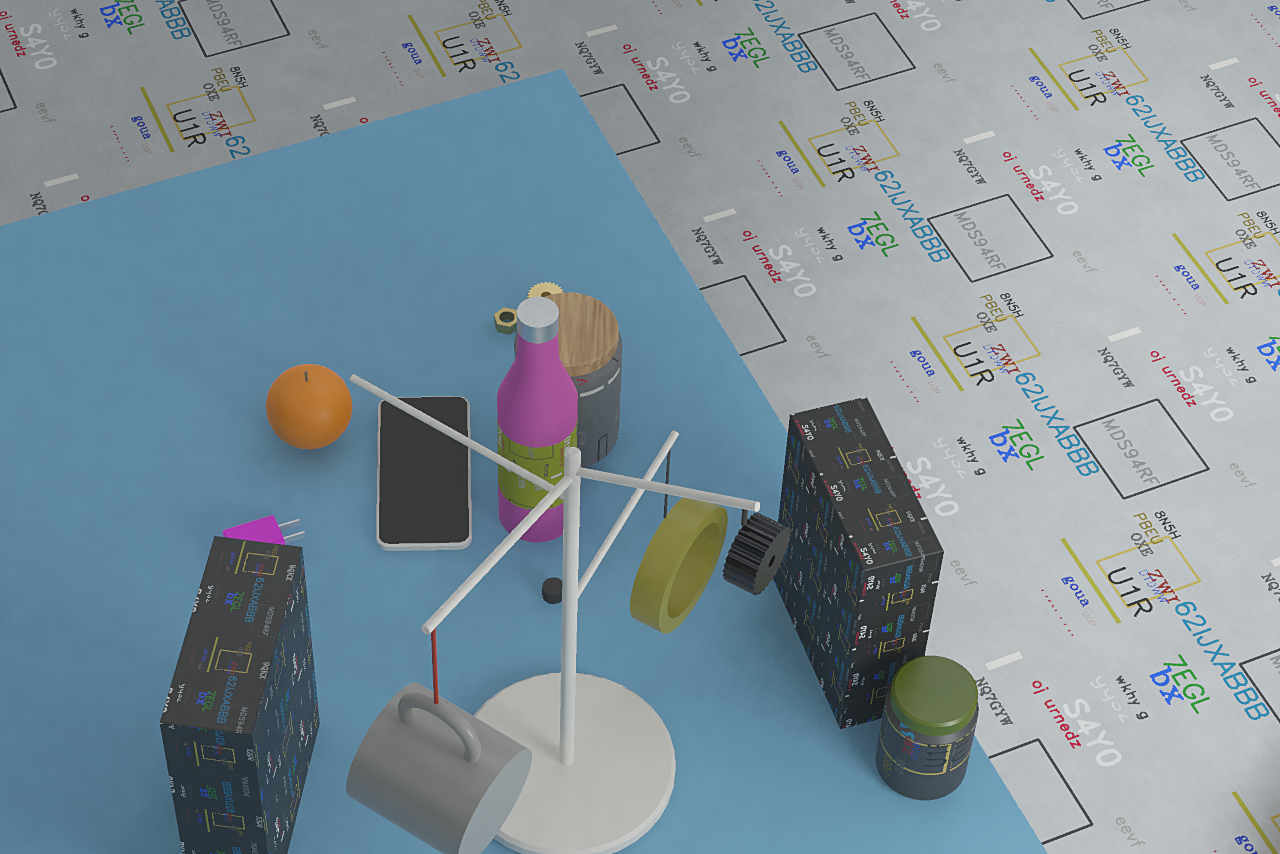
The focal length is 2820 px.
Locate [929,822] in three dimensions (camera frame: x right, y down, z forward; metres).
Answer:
(0.208, 0.284, 2.029)

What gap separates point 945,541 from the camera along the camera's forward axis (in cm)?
330.3

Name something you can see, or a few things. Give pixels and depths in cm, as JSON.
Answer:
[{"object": "box", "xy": [243, 702], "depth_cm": 182.2}, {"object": "mug", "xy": [438, 772], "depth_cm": 176.1}]

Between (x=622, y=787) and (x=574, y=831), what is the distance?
5.0 centimetres

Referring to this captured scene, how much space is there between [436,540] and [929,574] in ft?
1.36

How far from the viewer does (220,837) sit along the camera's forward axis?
1.91 meters

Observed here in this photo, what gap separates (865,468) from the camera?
1.99 m

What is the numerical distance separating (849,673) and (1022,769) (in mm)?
1129

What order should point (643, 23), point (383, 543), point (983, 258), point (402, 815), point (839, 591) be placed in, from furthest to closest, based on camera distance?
1. point (643, 23)
2. point (983, 258)
3. point (383, 543)
4. point (839, 591)
5. point (402, 815)

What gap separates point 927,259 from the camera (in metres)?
3.60

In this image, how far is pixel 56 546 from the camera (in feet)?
7.10

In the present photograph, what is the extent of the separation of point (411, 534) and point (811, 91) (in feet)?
5.74

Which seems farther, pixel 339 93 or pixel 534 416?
pixel 339 93

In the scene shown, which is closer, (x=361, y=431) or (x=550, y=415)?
(x=550, y=415)

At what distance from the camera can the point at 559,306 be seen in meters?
2.17

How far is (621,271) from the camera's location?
236.9 centimetres

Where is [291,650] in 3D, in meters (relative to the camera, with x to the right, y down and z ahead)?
(-0.236, 0.151, 1.912)

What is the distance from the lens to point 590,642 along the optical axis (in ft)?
6.96
